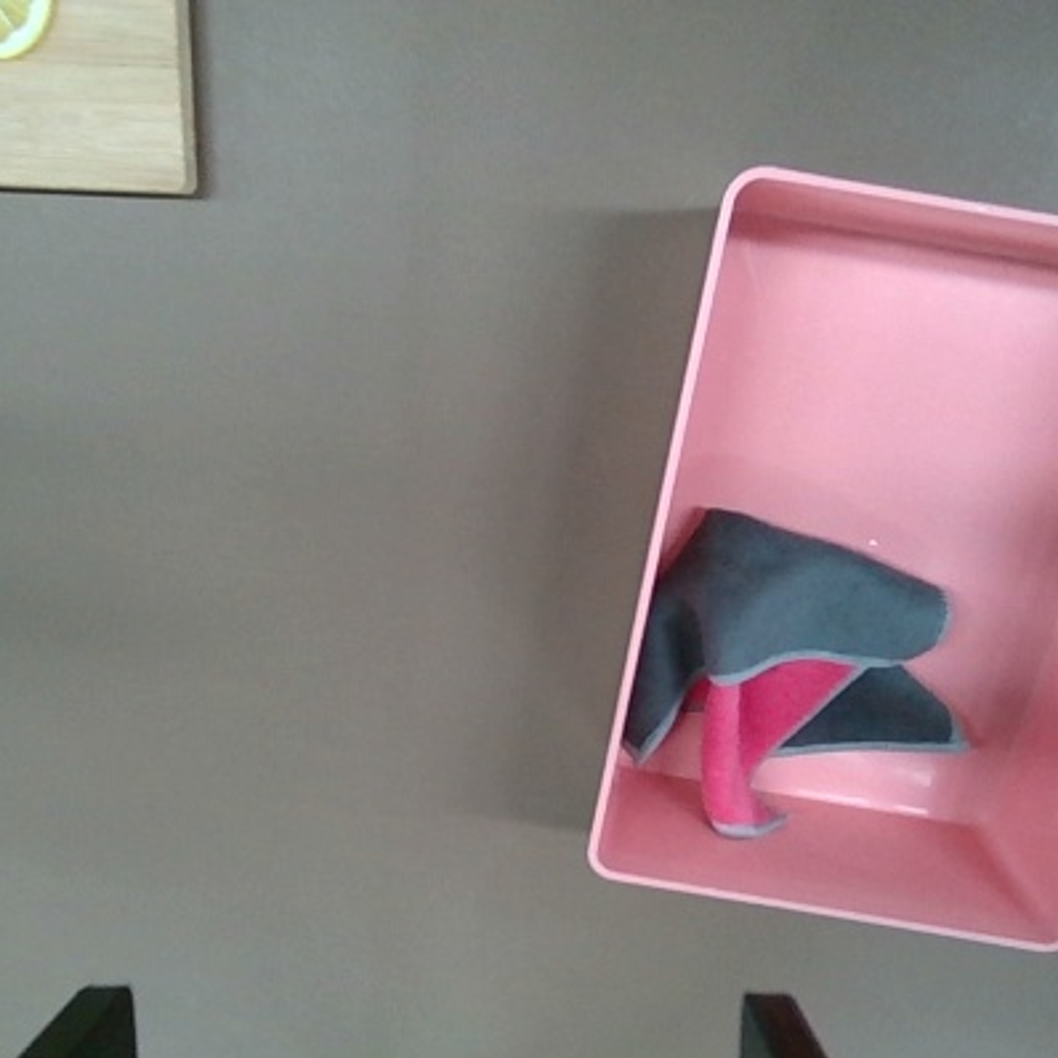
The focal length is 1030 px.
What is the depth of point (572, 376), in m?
0.515
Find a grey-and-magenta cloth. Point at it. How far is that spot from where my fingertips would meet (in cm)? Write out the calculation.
Where the fingertips would meet: at (449, 1017), depth ≈ 16.4 cm
Grey-and-magenta cloth: at (780, 636), depth ≈ 52.6 cm
Ahead = object depth - fingertip depth = 52.6 - 16.4 = 36.2 cm
Right of the fingertips ≈ 14.5 cm
Down from the fingertips ≈ -6.3 cm
Total distance = √(ahead² + right² + down²) = √(36.2² + 14.5² + (-6.3)²) = 39.5 cm
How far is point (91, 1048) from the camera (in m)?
0.133
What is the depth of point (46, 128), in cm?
48.2
